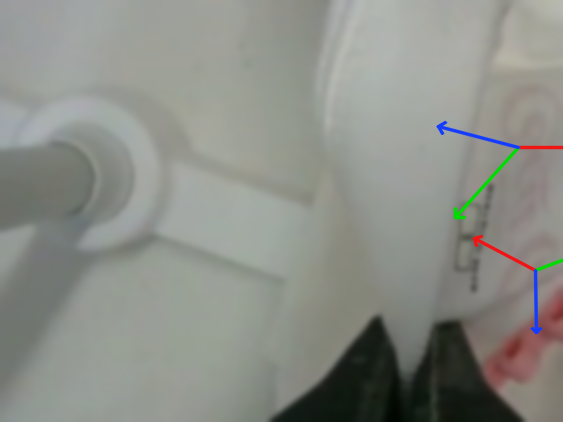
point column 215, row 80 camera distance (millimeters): 320
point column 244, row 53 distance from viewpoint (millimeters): 316
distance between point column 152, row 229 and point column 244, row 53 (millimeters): 73
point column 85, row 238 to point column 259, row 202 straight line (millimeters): 62
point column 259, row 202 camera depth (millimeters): 305
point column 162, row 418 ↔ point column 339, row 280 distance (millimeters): 98
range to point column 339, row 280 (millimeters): 306
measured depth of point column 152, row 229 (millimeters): 313
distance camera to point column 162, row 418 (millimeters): 344
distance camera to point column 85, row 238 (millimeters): 309
